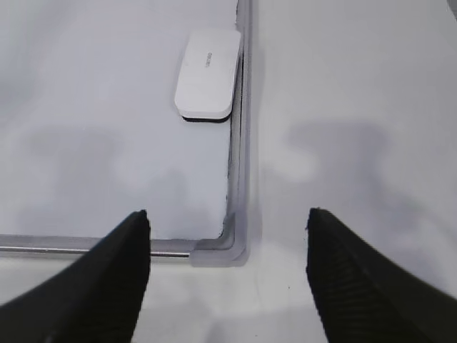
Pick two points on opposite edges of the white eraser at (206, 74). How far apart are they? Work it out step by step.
Actual size ≈ 6.2 cm
Edges: (180, 71), (235, 78)
Size in pixels = √((235 - 180)² + (78 - 71)²) = 55 px
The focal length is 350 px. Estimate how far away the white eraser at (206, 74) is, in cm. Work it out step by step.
Depth = focal length × actual size / size in pixels = 350 × 6.2 / 55 = 39.5 cm
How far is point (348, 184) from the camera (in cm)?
35.0
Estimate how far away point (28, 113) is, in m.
0.414
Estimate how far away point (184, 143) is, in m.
0.378
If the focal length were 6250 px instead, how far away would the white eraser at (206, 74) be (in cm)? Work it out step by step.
Depth = focal length × actual size / size in pixels = 6250 × 6.2 / 55 = 704.5 cm
